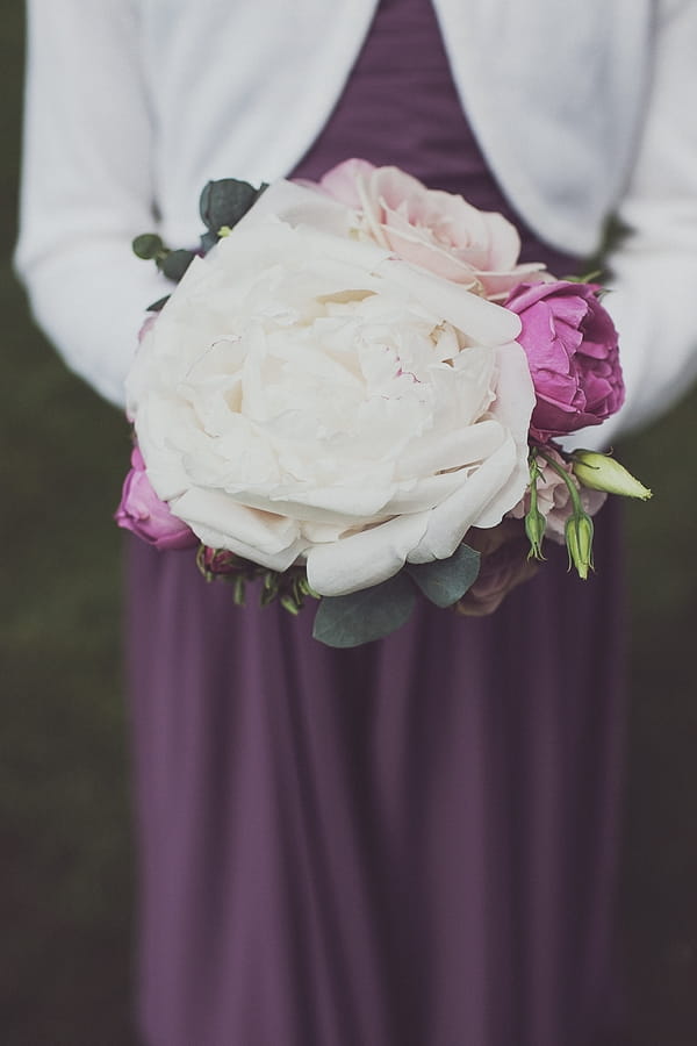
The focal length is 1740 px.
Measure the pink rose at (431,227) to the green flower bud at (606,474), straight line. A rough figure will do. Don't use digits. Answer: one hundred forty-four millimetres
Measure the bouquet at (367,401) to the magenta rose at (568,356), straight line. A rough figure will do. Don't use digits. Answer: eighty-four millimetres
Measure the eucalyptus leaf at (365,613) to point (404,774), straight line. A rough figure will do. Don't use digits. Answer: two hundred ninety millimetres
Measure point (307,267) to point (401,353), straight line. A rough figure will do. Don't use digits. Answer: fifty-six millimetres
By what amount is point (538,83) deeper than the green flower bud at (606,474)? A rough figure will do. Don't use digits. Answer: one hundred eighty-three millimetres
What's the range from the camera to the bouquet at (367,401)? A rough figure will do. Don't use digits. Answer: six hundred forty millimetres
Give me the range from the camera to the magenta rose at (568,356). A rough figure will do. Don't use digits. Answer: six hundred sixty-six millimetres
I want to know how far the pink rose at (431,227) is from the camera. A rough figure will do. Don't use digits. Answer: seven hundred thirty-eight millimetres
